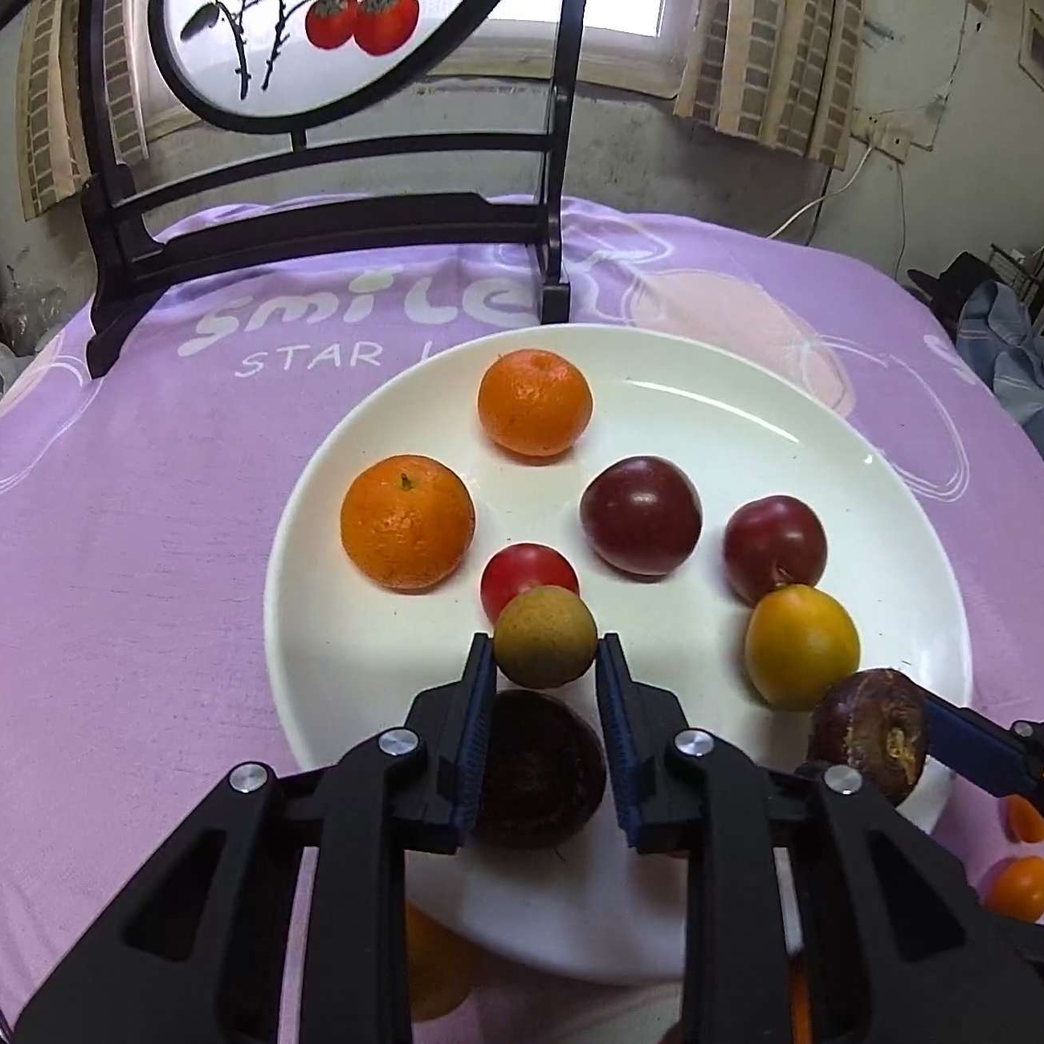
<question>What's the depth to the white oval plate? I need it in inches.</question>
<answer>5.6</answer>
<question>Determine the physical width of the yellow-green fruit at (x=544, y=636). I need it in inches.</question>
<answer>1.0</answer>
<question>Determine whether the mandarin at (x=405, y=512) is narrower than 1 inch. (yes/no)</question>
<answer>No.</answer>
